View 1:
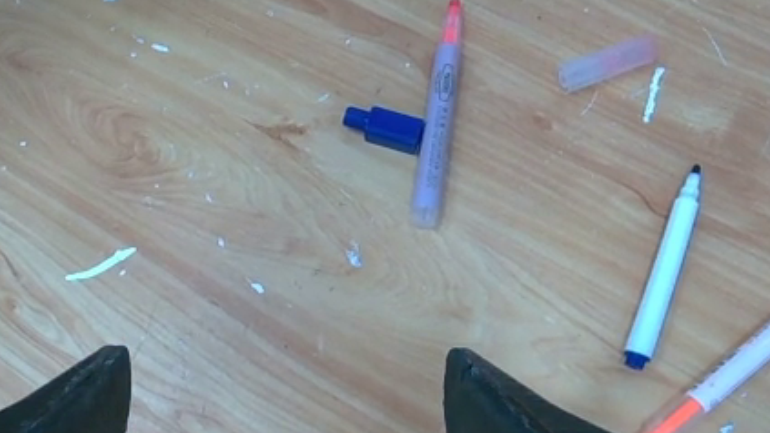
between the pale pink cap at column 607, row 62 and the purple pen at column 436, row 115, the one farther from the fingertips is the pale pink cap.
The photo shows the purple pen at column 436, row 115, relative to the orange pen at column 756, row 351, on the left.
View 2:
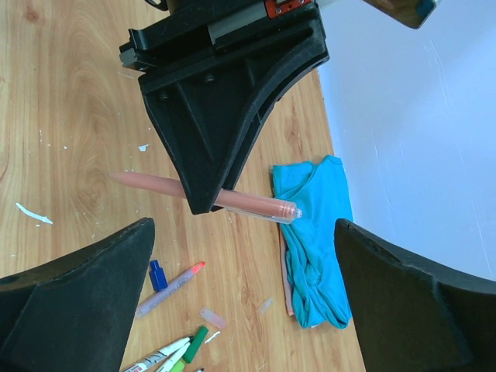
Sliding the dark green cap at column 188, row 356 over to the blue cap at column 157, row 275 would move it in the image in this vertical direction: up.
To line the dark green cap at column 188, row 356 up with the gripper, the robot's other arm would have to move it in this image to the right.
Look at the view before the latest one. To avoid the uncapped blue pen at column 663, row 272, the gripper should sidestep left.
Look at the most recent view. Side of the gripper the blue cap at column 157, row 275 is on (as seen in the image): left
